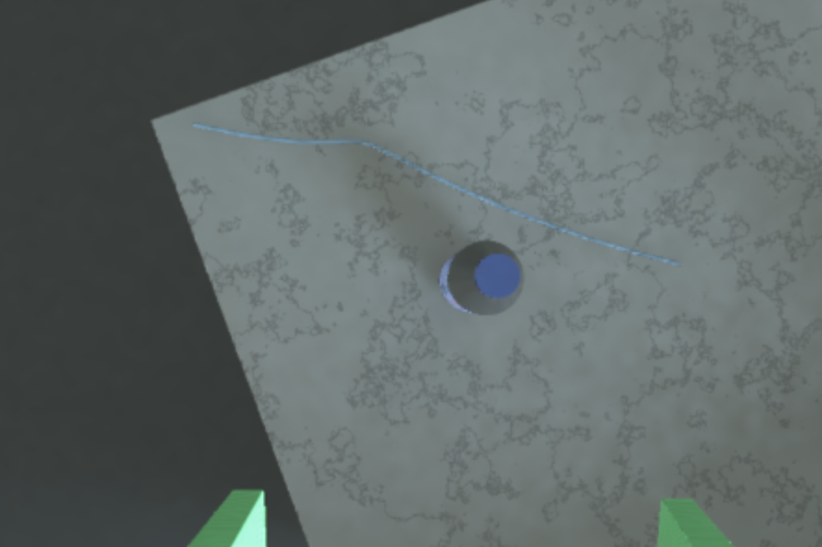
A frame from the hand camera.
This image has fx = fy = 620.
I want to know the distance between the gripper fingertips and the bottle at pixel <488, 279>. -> Approx. 278 millimetres.
